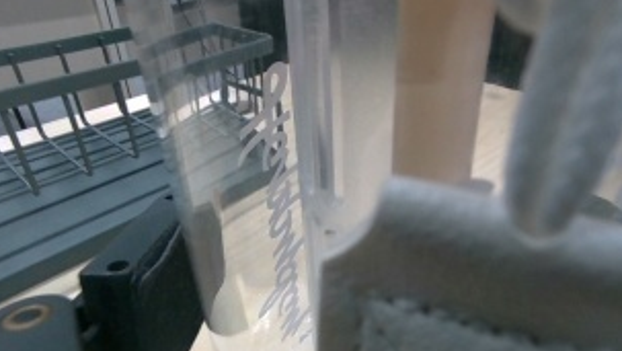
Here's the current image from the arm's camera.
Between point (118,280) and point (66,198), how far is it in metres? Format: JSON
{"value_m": 0.243}
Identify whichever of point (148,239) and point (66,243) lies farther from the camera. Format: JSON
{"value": "point (66,243)"}
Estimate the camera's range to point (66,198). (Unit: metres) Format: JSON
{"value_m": 0.287}
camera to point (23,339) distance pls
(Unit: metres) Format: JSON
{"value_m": 0.069}
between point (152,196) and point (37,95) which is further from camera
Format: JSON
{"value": "point (152,196)"}
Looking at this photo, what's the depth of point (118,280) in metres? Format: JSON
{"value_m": 0.075}
